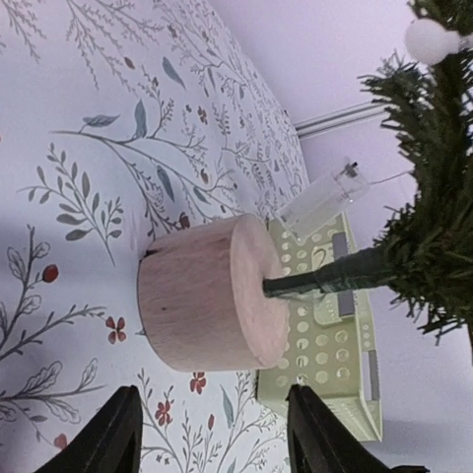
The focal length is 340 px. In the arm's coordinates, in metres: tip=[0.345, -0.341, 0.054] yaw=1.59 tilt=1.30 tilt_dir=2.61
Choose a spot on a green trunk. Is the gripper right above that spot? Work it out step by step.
Green trunk: at (362, 270)
Going straight down, the gripper lands at: (99, 396)
Error right in the image: about 0.045 m
Error up in the image: about 0.050 m
Image right, in the arm's axes = (cos(yaw), sin(yaw)) = (cos(1.59), sin(1.59)) = (-0.019, 1.000)
Image up, in the arm's axes = (-sin(yaw), cos(yaw)) = (-1.000, -0.019)
Move = error right * image right + error up * image up = 0.045 * (-0.019, 1.000) + 0.050 * (-1.000, -0.019) = (-0.051, 0.044) m
Target = tip + move = (0.345, -0.341) + (-0.051, 0.044) = (0.294, -0.297) m
Distance to move = sqrt((-0.051)^2 + 0.044^2) = 0.067 m
Lined up (within 0.02 m)? 0.067 >= 0.02, so no
